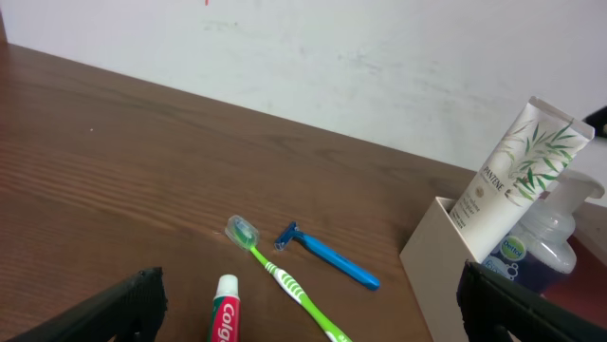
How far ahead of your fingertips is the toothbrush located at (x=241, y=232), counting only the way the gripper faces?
0.185 m
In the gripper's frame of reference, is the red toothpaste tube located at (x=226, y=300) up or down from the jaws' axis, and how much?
0.123 m down
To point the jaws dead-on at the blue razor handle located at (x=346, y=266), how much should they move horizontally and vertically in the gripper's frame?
0.042 m right; 0.155 m down
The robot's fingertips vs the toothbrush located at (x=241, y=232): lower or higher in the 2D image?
lower
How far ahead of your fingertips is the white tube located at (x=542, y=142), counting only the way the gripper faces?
0.153 m
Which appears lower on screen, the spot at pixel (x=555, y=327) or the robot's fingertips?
the spot at pixel (x=555, y=327)
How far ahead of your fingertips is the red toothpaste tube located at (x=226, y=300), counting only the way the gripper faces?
0.100 m
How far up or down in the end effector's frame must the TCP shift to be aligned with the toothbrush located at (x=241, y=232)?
0.121 m down
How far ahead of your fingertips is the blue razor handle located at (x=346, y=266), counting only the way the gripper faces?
0.172 m
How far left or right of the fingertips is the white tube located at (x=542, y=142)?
0.184 m right
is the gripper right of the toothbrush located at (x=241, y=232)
yep
